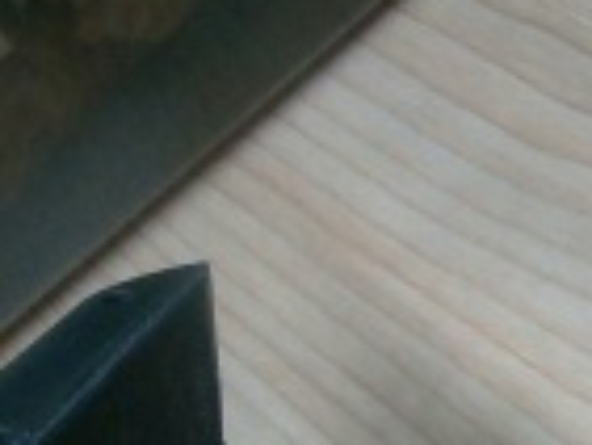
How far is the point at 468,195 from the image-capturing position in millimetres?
141

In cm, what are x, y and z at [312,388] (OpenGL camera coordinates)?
(0.3, -2.5, -13.6)

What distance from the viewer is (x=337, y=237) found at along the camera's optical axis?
0.487 ft

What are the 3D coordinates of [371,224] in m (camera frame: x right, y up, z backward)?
(0.012, 0.000, -0.147)

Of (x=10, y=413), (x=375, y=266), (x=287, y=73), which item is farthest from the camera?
(x=287, y=73)

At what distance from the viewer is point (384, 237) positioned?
0.474 feet

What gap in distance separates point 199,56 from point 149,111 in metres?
0.012

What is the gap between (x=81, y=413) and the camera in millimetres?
72

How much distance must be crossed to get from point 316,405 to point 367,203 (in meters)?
0.034

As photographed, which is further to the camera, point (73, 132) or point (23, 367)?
point (73, 132)

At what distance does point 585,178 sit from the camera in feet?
0.437

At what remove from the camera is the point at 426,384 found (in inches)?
5.05

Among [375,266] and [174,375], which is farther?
[375,266]

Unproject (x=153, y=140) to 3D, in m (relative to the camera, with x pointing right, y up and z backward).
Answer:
(-0.022, 0.013, -0.158)

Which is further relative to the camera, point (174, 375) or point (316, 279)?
point (316, 279)

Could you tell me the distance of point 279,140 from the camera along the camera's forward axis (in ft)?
0.540

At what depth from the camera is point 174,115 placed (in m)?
0.157

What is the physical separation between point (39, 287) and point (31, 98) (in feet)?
0.117

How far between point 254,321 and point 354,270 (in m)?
0.018

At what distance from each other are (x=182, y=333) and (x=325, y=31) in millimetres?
87

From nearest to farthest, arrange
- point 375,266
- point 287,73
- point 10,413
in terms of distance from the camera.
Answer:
point 10,413 < point 375,266 < point 287,73

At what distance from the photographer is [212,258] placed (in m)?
0.157
